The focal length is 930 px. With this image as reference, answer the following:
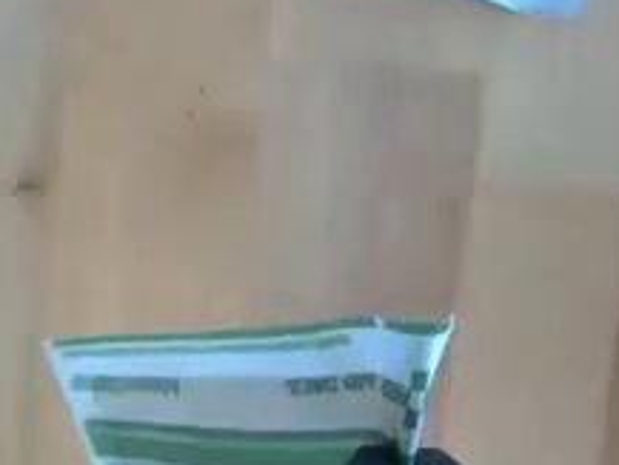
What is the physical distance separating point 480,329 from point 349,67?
0.058 metres

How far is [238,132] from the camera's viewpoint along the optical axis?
192mm

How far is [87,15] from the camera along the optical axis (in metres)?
0.195

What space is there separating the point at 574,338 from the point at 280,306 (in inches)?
2.35

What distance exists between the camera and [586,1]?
17.9cm

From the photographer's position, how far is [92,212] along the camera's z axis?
0.198 meters

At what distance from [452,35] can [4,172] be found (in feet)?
0.317

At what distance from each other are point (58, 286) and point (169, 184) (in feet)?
0.109

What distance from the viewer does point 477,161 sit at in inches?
7.25

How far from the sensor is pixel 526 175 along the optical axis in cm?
18.3

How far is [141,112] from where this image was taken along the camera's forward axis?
0.639 feet

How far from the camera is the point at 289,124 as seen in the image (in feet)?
0.623

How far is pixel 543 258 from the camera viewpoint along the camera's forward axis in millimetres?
183

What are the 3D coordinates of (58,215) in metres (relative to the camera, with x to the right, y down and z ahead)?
(-0.053, -0.003, 0.199)

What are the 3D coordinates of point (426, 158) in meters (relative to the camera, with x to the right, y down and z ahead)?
(0.023, -0.014, 0.186)

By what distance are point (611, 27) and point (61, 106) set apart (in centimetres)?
11.0

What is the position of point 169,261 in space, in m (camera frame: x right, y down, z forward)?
(-0.029, 0.006, 0.195)
